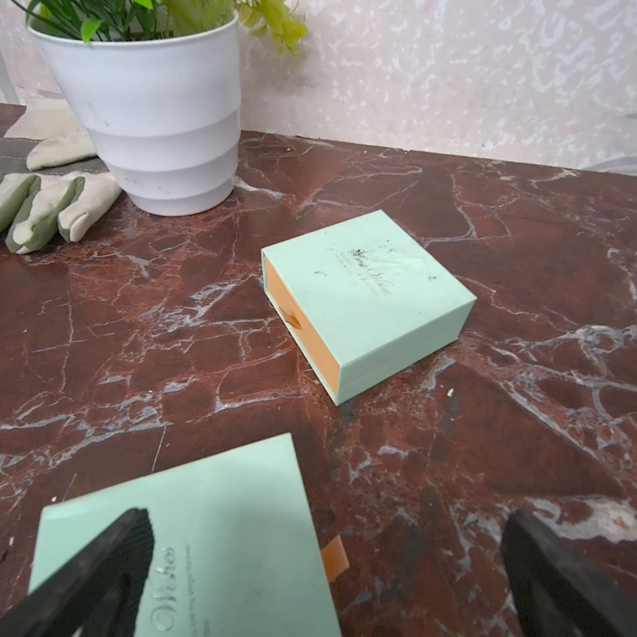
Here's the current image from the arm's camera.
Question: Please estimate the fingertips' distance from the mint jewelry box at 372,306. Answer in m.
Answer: 0.116 metres.

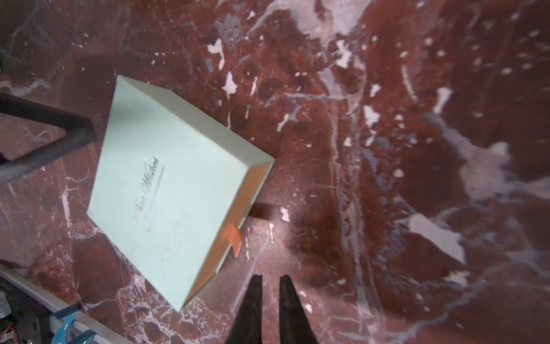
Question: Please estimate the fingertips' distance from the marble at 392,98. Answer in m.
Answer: 0.102 metres.

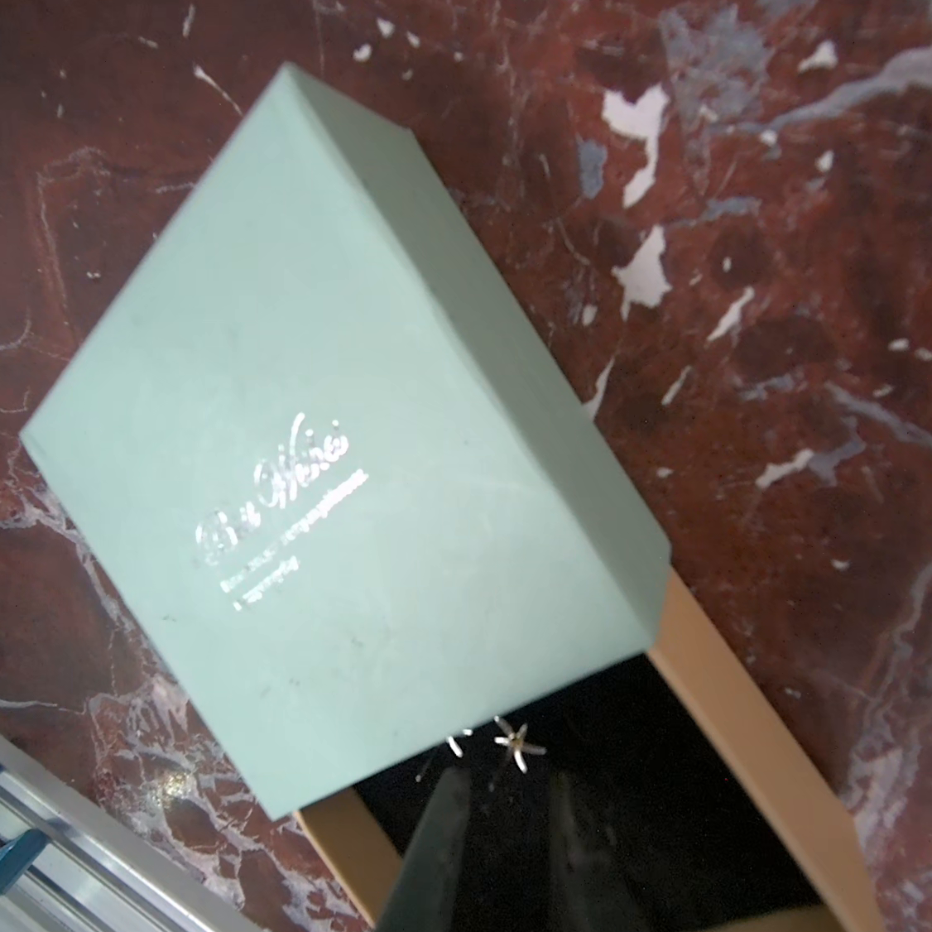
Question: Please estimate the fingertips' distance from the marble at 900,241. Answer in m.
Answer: 0.105 metres.

